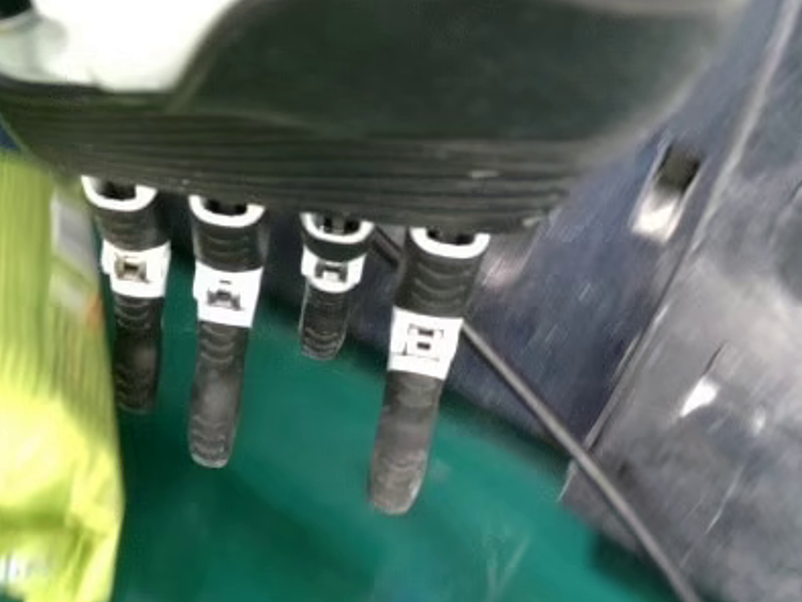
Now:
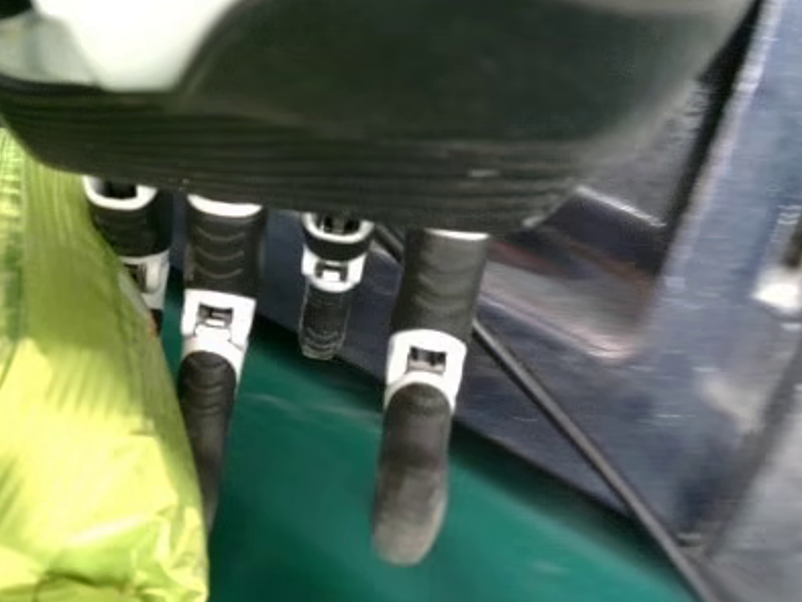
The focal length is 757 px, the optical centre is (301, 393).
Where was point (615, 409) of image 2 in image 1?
[507, 326]
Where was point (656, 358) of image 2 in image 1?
[541, 280]
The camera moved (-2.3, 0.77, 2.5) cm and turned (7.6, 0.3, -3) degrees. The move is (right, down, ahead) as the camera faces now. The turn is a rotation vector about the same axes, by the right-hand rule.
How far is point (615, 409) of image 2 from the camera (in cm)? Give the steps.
Match in image 1: (507, 326)
Lens distortion: too large to triangulate
Depth ~ 18.4 cm
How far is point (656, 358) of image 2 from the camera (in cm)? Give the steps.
Match in image 1: (541, 280)
Lens distortion: too large to triangulate
Depth ~ 17.6 cm
